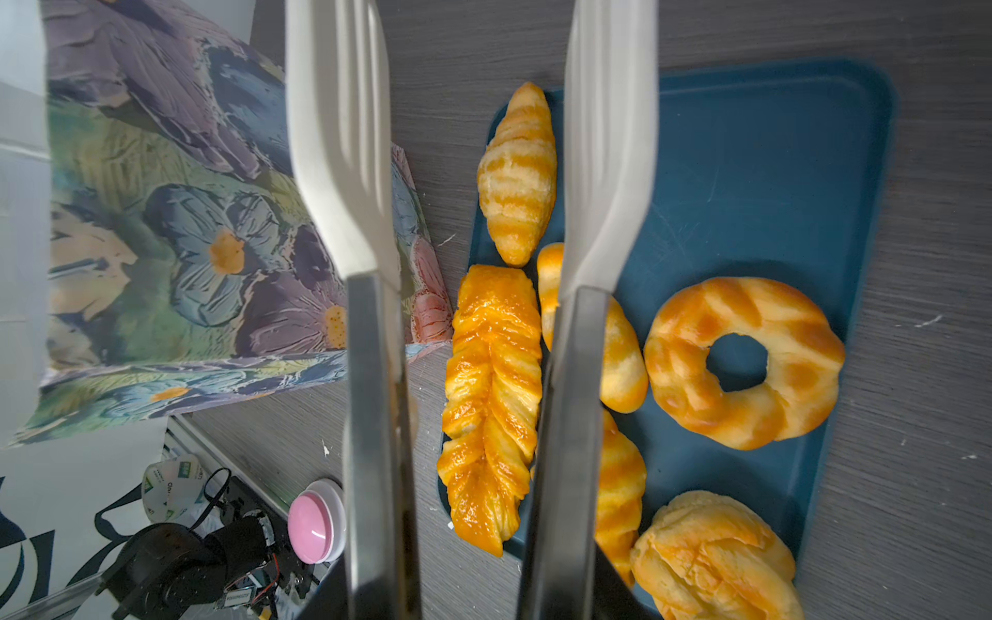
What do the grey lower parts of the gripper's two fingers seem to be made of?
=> Metal
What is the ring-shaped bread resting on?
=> The ring-shaped bread is resting on a blue tray.
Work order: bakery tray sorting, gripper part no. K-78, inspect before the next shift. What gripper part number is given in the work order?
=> K-78
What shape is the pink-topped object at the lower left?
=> Round
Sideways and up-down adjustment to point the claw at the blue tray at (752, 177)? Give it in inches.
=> 7.6 right; 2.3 up
